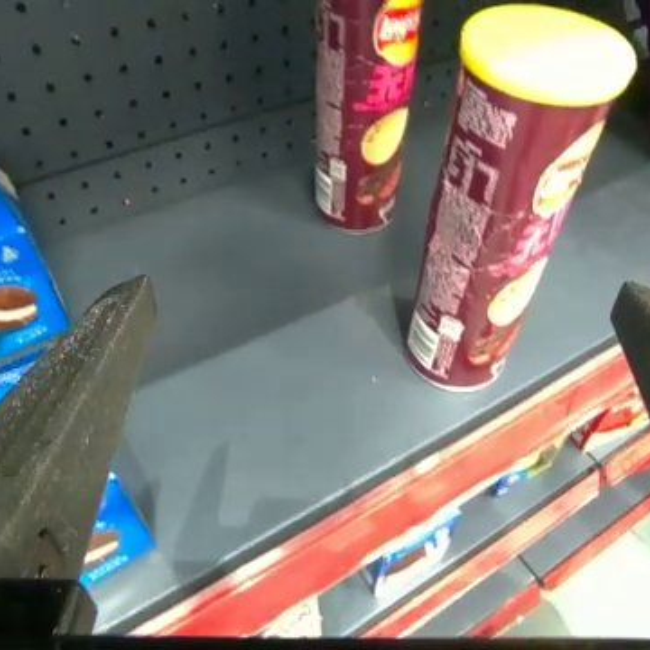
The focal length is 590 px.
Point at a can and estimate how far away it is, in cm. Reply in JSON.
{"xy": [367, 27], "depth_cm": 34.7}
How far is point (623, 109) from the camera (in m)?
0.60
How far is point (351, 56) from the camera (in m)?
0.36
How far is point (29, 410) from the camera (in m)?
0.09
